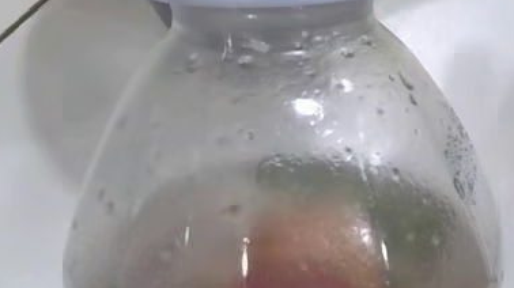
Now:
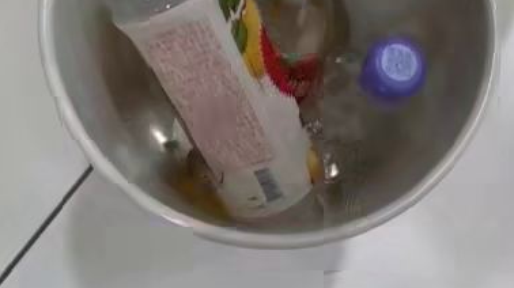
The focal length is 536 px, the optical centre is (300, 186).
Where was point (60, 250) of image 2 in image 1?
[16, 61]
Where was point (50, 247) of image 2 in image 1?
[6, 57]
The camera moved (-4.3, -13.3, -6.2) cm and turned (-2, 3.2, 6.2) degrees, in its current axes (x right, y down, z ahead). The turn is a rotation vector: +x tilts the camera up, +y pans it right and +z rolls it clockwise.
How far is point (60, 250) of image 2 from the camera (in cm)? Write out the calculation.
In image 1: (16, 61)
Lens distortion: small
Corrected for the turn = (16, 61) rotated by (2, -3.2, -6.2) degrees = (-40, 71)
Shift in y = 71 - 250 = -179 px
Pixels from centre = 71 - 186 = -115 px
Depth = (focal length · move down - pixels from centre · move ahead) / shift = (536 · (-13.3) - (-115) · (-6.2)) / (-179) = (-7128.8 - 713) / (-179) = -7841.8 / (-179) = 43.8 cm
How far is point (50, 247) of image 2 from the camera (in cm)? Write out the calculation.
In image 1: (6, 57)
Lens distortion: small
Corrected for the turn = (6, 57) rotated by (2, -3.2, -6.2) degrees = (-51, 68)
Shift in y = 68 - 247 = -179 px
Pixels from centre = 68 - 186 = -118 px
Depth = (focal length · move down - pixels from centre · move ahead) / shift = (536 · (-13.3) - (-118) · (-6.2)) / (-179) = (-7128.8 - 731.6) / (-179) = -7860.4 / (-179) = 43.9 cm
